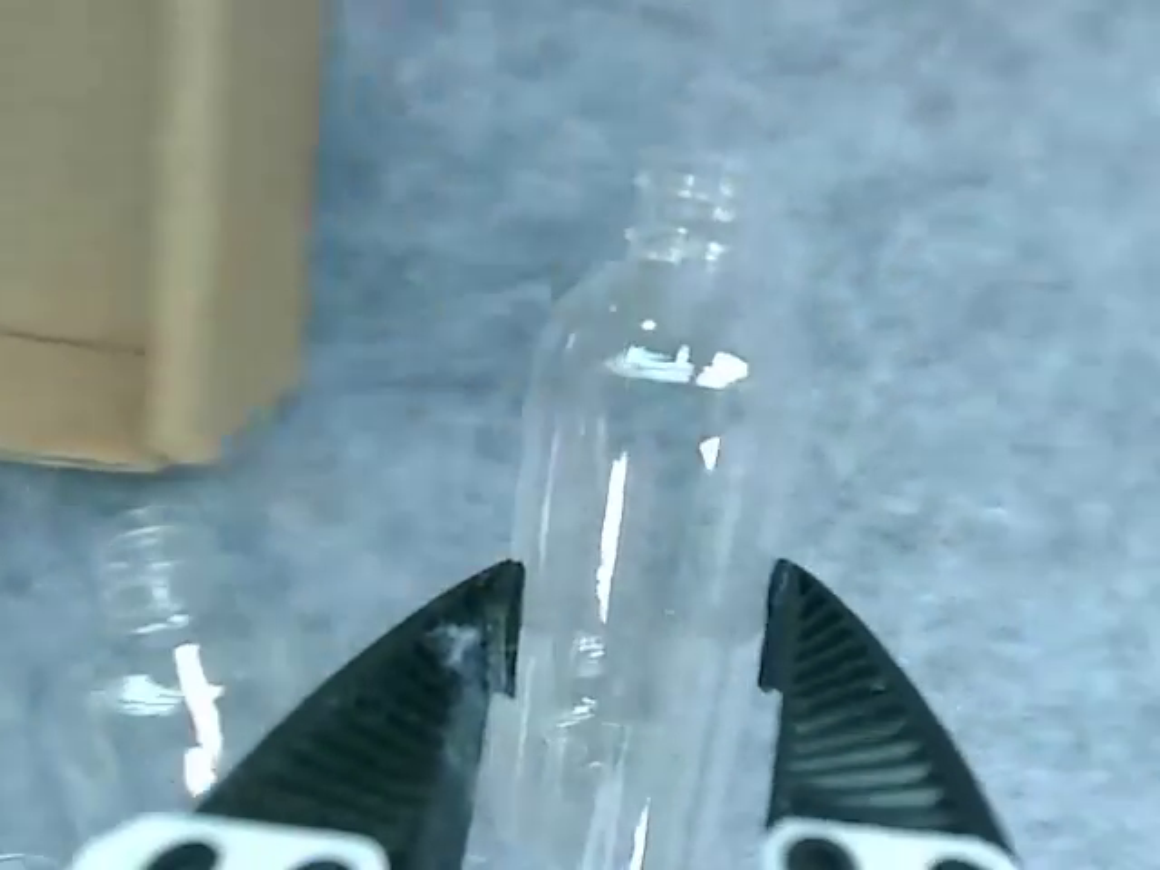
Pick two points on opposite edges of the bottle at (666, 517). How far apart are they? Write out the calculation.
True size ≈ 4.4 cm
Opposite edges: (516, 501), (759, 528)
Size in the image = √((759 - 516)² + (528 - 501)²) = 244 px
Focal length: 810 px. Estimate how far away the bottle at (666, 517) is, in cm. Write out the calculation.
Depth = focal length · true size / size in the image = 810 · 4.4 / 244 = 14.6 cm
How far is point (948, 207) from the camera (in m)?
0.130
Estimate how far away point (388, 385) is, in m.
0.142
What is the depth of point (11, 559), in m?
0.155
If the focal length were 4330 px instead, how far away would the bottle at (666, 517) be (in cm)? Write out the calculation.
Depth = focal length · true size / size in the image = 4330 · 4.4 / 244 = 78.1 cm
